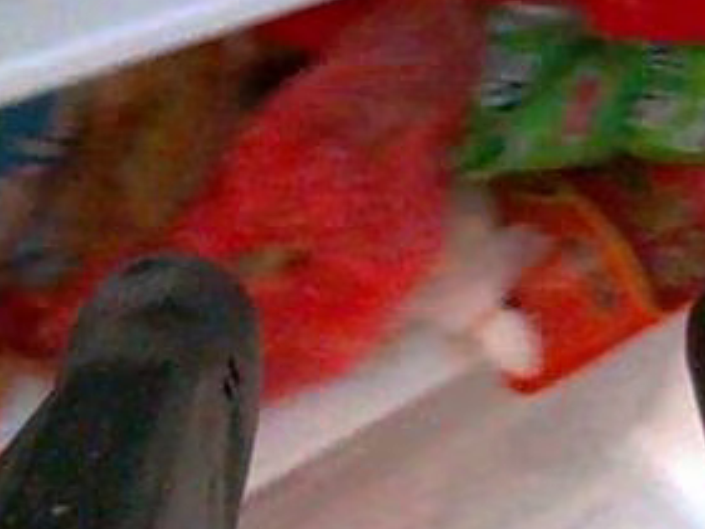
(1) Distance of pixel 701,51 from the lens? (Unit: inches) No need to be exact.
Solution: 15
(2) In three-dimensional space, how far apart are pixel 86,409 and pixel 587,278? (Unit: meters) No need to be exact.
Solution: 0.32
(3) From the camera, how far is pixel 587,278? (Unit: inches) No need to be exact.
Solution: 15
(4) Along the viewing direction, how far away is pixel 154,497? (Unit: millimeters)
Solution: 66
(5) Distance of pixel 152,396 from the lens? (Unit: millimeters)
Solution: 73
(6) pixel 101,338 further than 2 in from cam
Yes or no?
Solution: yes
